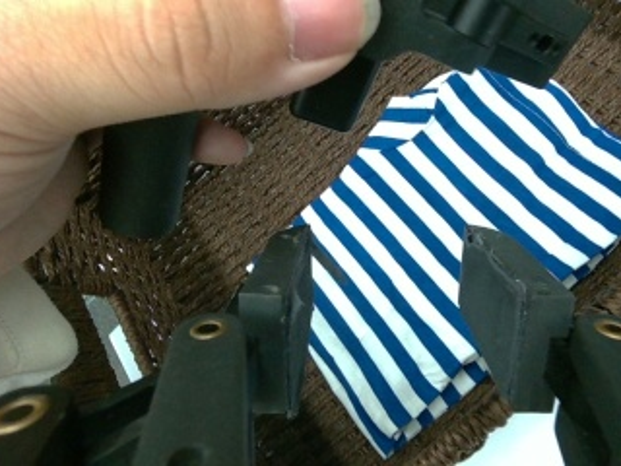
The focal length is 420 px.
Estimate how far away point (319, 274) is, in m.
0.26
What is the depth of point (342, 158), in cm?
29.9
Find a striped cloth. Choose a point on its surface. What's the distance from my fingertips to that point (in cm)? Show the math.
Where the fingertips would meet: pixel (385, 257), depth ≈ 11.2 cm
Striped cloth: pixel (486, 154), depth ≈ 23.8 cm
Ahead = object depth − fingertip depth = 23.8 − 11.2 = 12.6 cm
Right of the fingertips ≈ 6.7 cm
Down from the fingertips ≈ -5.1 cm
Distance = √(ahead² + right² + down²) = √(12.6² + 6.7² + (-5.1)²) = 15.2 cm
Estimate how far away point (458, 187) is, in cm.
23.8
